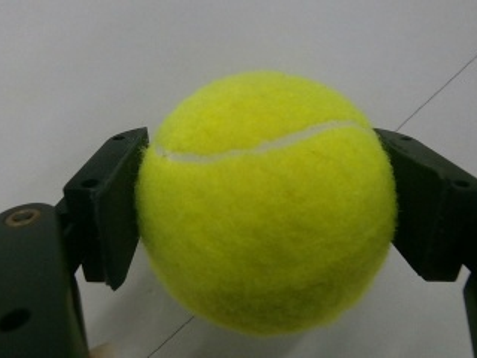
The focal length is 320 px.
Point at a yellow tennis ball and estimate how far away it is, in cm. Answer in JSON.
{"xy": [266, 185], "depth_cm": 5.3}
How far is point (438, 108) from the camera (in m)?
0.135
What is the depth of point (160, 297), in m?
0.110
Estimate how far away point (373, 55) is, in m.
0.139
